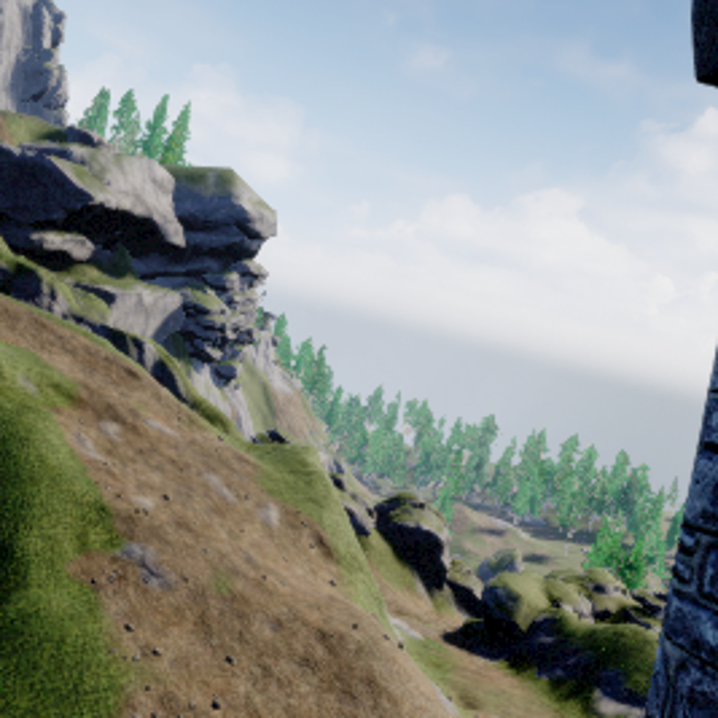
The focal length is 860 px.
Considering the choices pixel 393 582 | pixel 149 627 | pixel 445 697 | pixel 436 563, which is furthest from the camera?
pixel 436 563

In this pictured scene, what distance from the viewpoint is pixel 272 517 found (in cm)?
3706

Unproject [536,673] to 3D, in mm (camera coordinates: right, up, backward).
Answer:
(7920, -13452, -40146)

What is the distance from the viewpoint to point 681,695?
255 inches

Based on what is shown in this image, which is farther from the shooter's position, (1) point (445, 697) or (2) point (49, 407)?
(2) point (49, 407)

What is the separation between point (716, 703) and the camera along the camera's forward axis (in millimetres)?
6317

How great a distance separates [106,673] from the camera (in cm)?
2446

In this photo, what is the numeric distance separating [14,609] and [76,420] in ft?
44.8

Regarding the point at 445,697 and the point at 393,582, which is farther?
the point at 393,582

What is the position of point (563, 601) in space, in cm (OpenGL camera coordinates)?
(1096, -1242, -4773)

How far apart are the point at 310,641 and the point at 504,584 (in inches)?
778

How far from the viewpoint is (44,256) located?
77393 mm

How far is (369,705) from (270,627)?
3910 mm

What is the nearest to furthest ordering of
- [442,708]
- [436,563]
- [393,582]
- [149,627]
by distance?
[149,627]
[442,708]
[393,582]
[436,563]

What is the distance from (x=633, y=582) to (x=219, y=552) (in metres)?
59.2

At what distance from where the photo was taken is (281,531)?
1436 inches

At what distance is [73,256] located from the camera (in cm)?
8036

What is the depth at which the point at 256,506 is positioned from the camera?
3722 cm

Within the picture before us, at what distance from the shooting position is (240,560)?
3229 centimetres

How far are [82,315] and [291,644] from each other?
119ft

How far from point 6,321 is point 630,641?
34.3 metres

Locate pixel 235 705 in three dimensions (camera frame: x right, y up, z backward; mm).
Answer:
(-3274, -9120, -25243)
